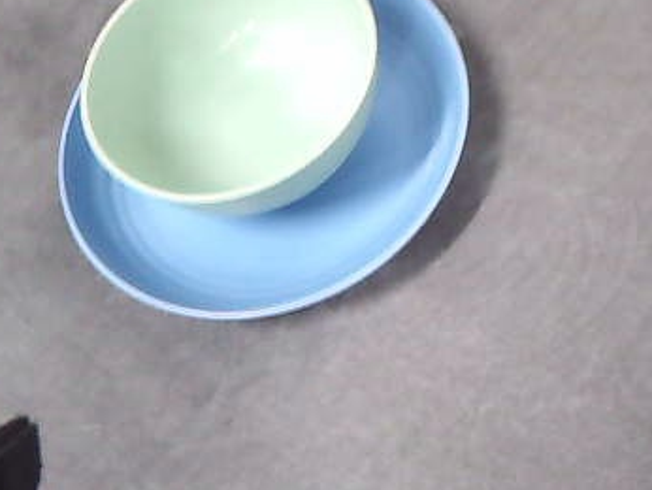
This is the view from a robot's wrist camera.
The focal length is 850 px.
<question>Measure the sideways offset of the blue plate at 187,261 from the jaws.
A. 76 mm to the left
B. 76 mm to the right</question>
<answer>A. 76 mm to the left</answer>
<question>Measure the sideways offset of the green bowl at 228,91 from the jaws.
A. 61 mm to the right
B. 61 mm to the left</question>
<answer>B. 61 mm to the left</answer>
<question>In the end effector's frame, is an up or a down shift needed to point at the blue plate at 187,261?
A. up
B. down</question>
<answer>B. down</answer>
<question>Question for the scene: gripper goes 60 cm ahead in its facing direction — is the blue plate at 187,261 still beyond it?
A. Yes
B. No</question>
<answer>B. No</answer>
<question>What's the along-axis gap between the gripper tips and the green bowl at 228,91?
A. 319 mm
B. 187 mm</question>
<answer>A. 319 mm</answer>
